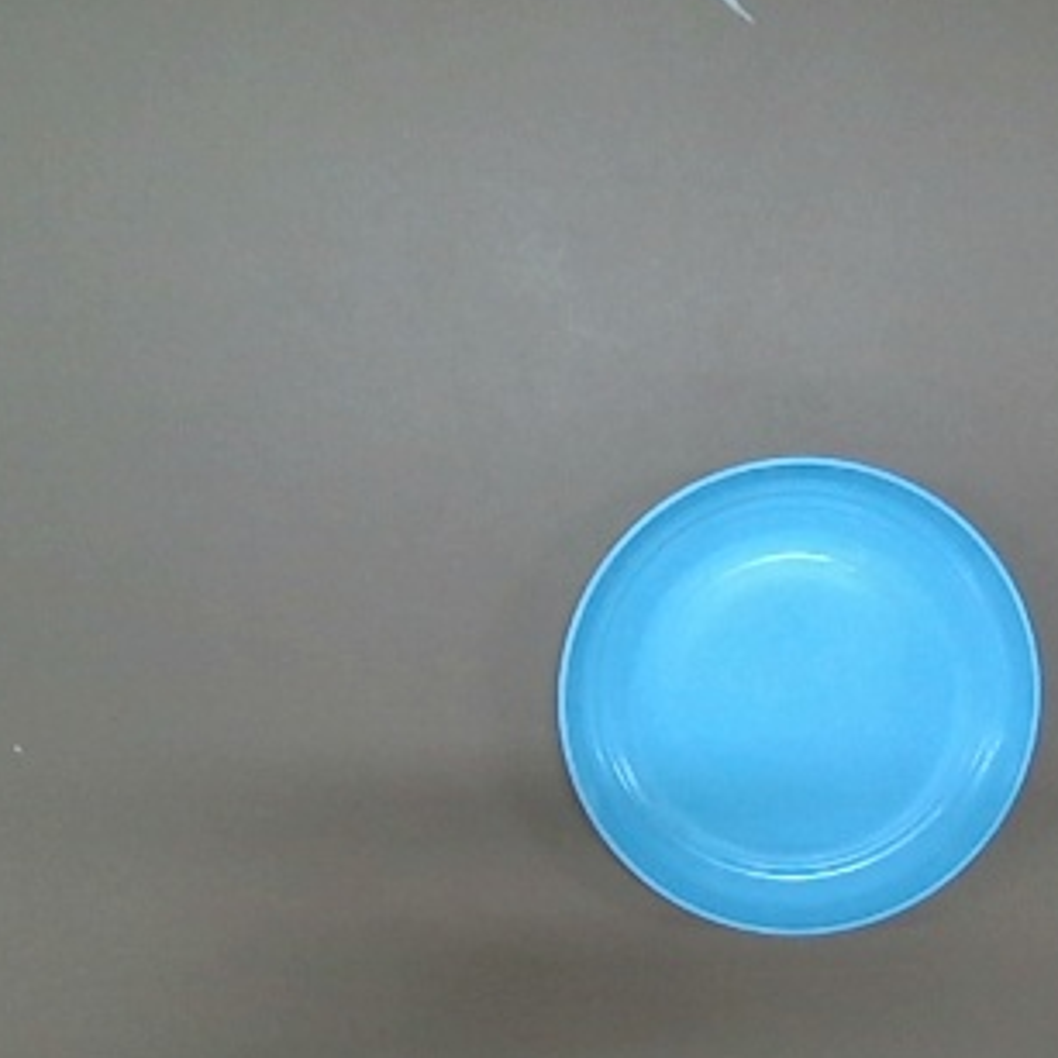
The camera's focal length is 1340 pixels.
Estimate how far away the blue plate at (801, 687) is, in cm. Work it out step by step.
True size ~ 19.7 cm
Edge pixels: (560, 696), (1039, 696)
Size in pixels = 1039 - 560 = 479 px
Distance from the camera = focal length * true size / size in pixels = 1340 * 19.7 / 479 = 55.1 cm
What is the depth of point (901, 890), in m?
0.56
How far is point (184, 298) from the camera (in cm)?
54.2
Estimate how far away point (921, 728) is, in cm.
56.6
